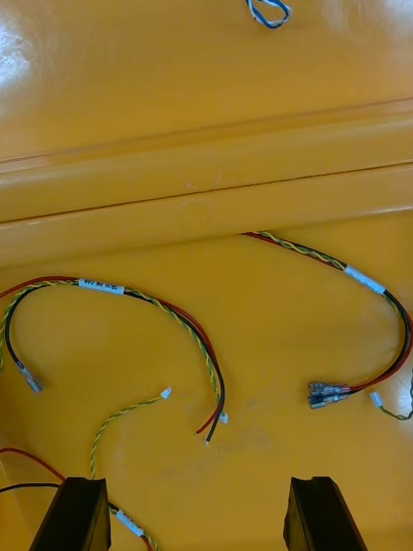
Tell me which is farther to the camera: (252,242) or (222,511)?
(222,511)

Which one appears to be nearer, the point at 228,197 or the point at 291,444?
the point at 228,197

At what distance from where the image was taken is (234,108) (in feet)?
0.597

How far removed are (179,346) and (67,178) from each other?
0.385 feet

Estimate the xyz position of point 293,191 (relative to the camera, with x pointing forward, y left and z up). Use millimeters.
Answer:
(131, -28, 27)

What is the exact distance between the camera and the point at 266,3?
0.552ft

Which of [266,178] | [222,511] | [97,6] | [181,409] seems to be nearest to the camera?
[266,178]

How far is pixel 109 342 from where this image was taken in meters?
0.219

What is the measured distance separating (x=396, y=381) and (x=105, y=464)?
0.182 meters

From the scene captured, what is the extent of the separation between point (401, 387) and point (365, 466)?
0.060 meters

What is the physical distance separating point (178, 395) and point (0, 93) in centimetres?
17.5

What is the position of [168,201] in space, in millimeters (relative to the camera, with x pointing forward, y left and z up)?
(132, 12, 24)

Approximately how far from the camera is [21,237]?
13.5 cm

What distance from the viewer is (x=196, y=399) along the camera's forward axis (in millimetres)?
231

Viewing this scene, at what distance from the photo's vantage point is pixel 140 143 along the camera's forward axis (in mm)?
186

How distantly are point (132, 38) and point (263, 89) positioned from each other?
0.060m

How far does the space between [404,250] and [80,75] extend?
0.173m

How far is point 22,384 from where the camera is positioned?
8.97 inches

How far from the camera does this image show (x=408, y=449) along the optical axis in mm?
242

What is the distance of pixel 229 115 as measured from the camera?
0.183 metres

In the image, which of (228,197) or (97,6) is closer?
(228,197)

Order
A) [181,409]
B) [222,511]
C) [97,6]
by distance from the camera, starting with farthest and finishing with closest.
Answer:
[222,511]
[181,409]
[97,6]

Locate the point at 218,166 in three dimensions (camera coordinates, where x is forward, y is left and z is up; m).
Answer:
(0.129, -0.004, 0.034)
